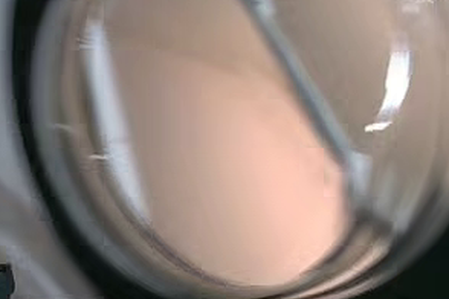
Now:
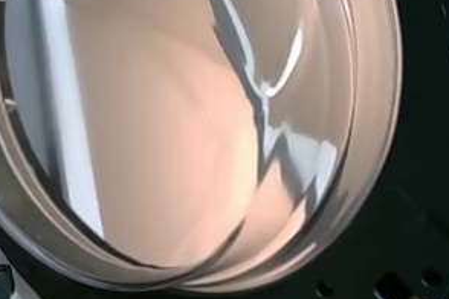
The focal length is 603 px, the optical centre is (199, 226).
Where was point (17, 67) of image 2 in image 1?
[104, 99]
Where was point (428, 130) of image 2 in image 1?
out of view
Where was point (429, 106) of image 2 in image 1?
out of view
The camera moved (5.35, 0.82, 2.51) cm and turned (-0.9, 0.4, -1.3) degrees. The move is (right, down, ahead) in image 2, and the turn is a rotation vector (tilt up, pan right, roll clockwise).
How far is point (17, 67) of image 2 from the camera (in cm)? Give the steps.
Same point in image 1: (104, 99)
Lens distortion: small
Corrected for the turn = (104, 99) rotated by (0.9, -0.4, 1.3) degrees = (102, 87)
Parallax in x = 102 - 17 = 85 px
Pixels from centre = 102 - 199 = -97 px
Depth = (focal length * move right - pixels from centre * move ahead) / parallax = (603 * 5.35 - (-97) * 2.51) / 85 = (3226.05 - (-243.47)) / 85 = 3469.52 / 85 = 40.8 cm
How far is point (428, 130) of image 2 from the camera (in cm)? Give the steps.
Same point in image 1: out of view, so can't triangulate
Estimated depth ≈ 29.5 cm
